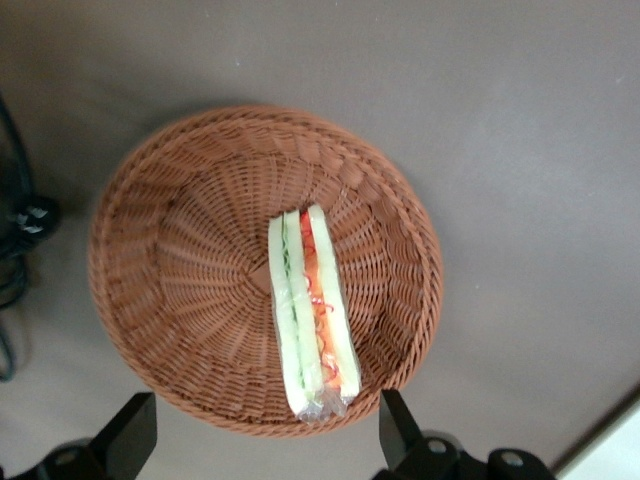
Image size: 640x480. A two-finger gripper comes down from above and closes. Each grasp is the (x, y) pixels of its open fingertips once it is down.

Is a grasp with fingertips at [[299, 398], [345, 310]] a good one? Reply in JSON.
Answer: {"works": false, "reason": "slips"}

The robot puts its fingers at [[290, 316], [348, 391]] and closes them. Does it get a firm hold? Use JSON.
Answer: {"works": false, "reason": "slips"}

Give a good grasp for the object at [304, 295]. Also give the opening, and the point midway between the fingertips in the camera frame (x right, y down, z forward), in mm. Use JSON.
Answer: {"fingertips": [[273, 355], [366, 342]], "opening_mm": 67, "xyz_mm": [-3, 73, 270]}

